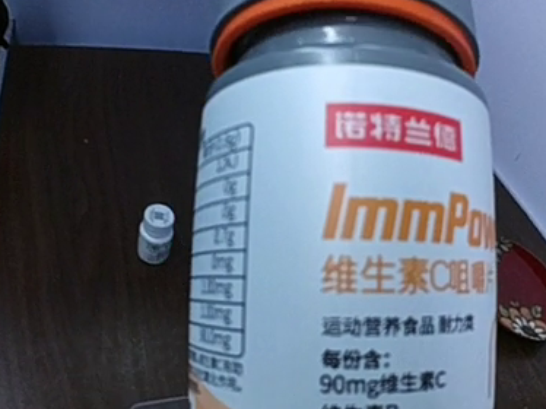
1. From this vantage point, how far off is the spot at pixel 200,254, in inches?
About 2.9 inches.
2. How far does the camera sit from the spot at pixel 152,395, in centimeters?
About 34.7 centimeters.
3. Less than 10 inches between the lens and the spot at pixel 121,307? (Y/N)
N.
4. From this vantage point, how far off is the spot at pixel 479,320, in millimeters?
About 66 millimeters.
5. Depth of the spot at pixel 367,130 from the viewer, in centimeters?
About 6.4 centimeters.
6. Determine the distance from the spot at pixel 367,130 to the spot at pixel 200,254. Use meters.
About 0.031 meters.
